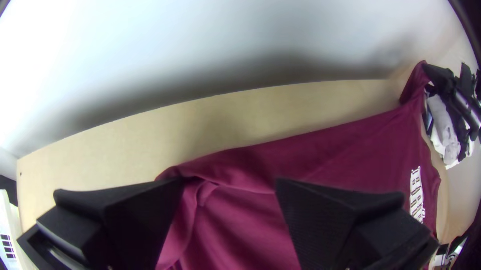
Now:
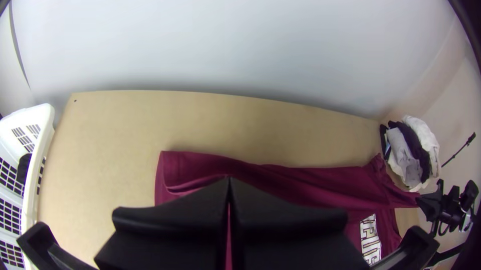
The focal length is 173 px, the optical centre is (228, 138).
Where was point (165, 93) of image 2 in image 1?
[109, 129]
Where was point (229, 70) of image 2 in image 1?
[217, 39]
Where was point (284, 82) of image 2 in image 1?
[308, 42]
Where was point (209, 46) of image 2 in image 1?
[168, 8]
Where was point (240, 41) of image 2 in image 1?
out of view
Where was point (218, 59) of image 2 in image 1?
[193, 26]
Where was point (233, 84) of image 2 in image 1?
[230, 59]
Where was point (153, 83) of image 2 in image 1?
[107, 95]
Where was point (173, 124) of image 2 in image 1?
hidden
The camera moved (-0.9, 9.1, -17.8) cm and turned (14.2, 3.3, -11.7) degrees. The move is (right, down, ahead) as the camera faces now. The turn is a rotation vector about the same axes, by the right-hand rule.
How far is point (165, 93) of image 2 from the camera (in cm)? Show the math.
Match in image 1: (109, 129)
Lens distortion: too large to triangulate
Depth ≈ 32.7 cm
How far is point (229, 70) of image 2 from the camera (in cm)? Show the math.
Match in image 1: (217, 39)
Lens distortion: too large to triangulate
Depth ≈ 43.4 cm
